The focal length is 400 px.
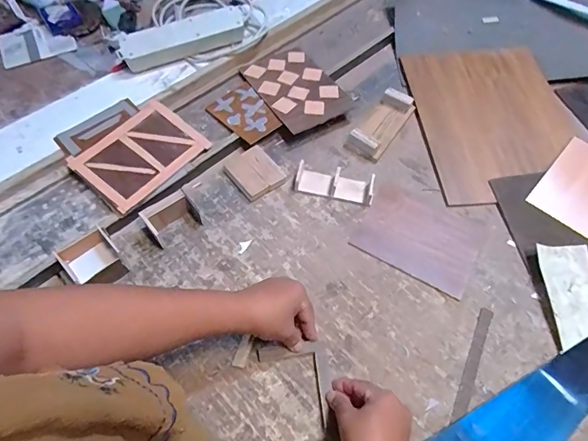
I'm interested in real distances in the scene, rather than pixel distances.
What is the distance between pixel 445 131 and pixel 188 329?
54.2cm

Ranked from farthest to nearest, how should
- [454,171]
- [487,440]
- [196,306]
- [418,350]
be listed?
[454,171] > [418,350] > [487,440] > [196,306]

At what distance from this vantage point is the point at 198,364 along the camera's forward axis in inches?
19.72

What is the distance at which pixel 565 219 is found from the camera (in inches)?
23.77

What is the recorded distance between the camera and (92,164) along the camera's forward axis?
603 mm

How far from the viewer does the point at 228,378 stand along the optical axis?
0.493m

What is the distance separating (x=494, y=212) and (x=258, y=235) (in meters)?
0.363

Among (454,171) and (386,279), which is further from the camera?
(454,171)

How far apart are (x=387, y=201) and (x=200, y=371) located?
14.24 inches

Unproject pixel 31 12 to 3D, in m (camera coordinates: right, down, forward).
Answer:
(-0.540, -0.428, 0.831)

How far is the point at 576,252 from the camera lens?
566 mm

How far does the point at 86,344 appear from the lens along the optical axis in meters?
0.321

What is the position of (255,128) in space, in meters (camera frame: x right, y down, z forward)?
(-0.063, -0.152, 0.668)

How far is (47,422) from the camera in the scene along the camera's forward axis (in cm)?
19.4

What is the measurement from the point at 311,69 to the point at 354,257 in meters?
0.370

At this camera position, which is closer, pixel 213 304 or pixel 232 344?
pixel 213 304

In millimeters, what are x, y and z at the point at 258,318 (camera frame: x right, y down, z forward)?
(-38, 104, 428)

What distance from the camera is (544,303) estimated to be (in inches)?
21.46

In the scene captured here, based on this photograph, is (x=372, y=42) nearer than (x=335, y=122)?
No

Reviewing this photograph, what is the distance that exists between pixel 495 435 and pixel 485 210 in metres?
0.312

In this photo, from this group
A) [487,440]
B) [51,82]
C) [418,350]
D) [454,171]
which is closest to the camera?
[487,440]

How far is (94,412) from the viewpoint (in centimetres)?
21.4

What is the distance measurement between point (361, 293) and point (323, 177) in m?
0.198
